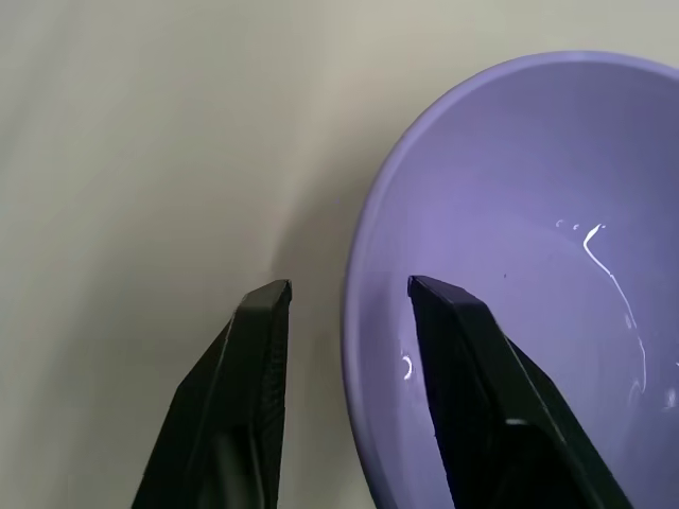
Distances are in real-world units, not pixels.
The distance of the spot at 574,235 from the spot at 578,253 is about 0.6 cm.
Measured in 3D, the distance from the spot at 163,293 to the spot at 292,249 is 4.0 cm.
The estimated depth of the spot at 578,253 from the camera is 13.1 cm.
From the lens, the spot at 357,337 is about 7.7 cm away.
Comparing the spot at 318,71 with the spot at 574,235, the nearer to the camera is the spot at 574,235.
The distance between the lens and the spot at 107,305 is 12.0 cm.
The camera's distance to the spot at 292,249 comes out to 13.1 cm.
